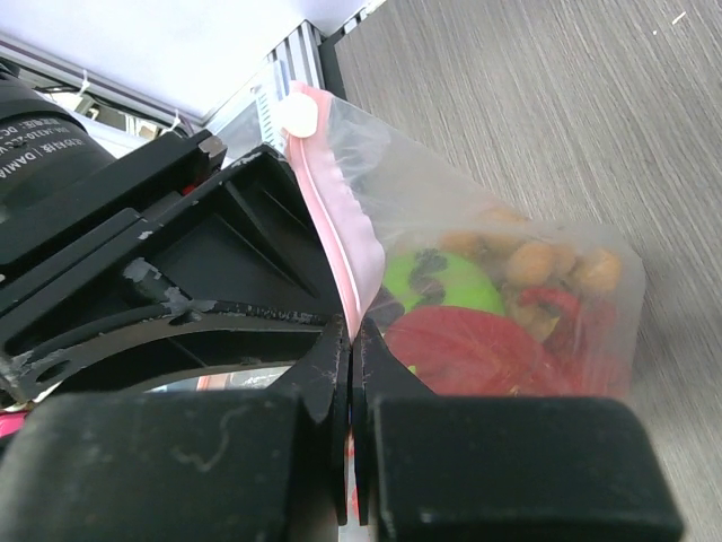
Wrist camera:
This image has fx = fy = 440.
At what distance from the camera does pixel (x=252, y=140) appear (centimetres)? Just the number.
70.7

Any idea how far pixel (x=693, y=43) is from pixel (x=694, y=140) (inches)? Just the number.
3.2

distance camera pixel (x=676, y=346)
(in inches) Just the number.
13.2

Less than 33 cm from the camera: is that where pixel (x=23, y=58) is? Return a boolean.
False

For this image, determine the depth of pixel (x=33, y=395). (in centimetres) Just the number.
10.2

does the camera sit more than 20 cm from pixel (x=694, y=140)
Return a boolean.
True

